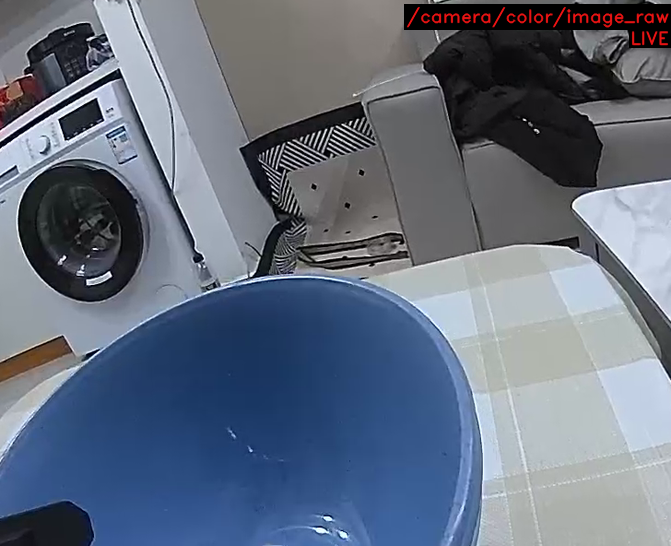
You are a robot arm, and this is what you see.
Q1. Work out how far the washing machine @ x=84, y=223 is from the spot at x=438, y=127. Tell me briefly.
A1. Just about 1.31 meters.

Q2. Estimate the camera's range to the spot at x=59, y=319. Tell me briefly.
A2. About 2.09 meters.

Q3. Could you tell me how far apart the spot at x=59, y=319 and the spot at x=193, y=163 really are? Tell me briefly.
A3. Roughly 0.87 meters.

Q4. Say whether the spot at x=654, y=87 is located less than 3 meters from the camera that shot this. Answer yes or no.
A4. yes

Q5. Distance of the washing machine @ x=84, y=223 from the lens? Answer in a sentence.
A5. The washing machine @ x=84, y=223 sits about 1.96 meters away.

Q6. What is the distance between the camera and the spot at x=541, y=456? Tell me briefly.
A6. Depth: 0.31 meters.

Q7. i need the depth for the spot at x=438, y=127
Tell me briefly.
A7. Depth: 1.42 meters.

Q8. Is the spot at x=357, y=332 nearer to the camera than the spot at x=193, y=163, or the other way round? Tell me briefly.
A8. Should be the spot at x=357, y=332.

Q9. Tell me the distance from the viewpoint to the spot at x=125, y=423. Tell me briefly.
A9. About 0.21 meters.

